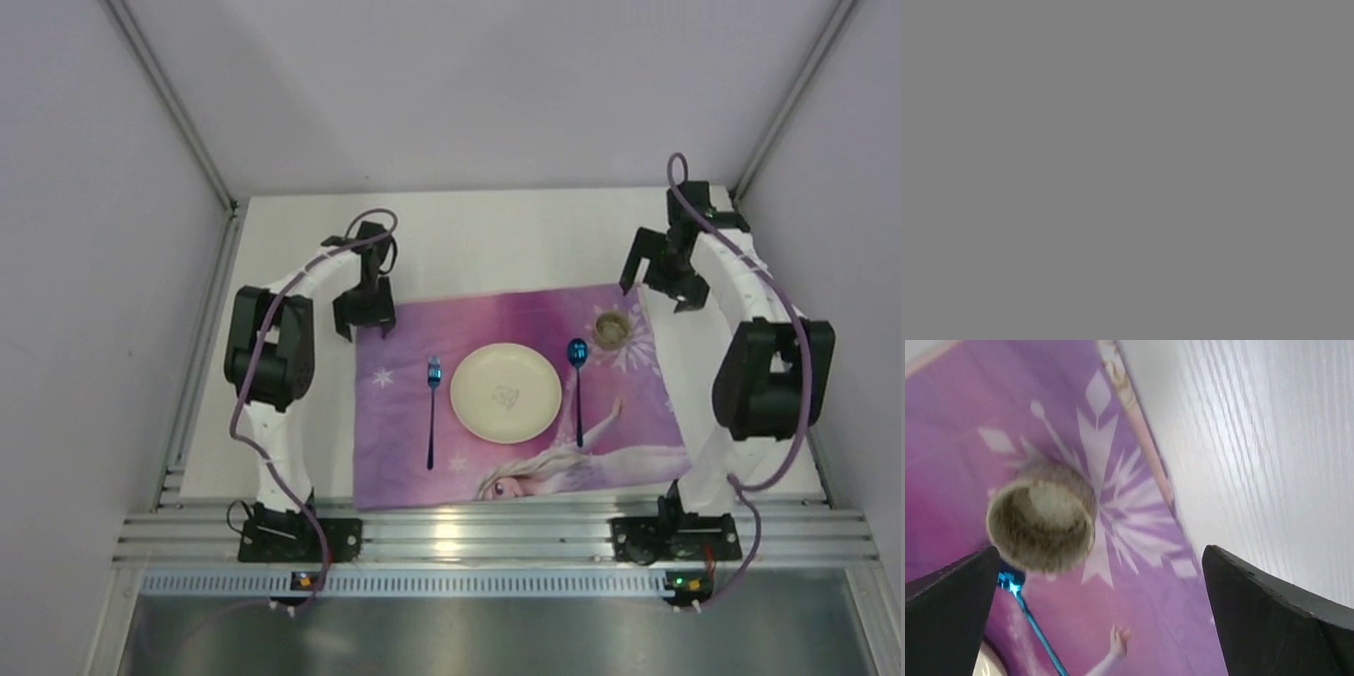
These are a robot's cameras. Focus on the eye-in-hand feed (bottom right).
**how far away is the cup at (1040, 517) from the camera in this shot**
approx. 25.7 centimetres

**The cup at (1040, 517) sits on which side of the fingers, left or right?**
left

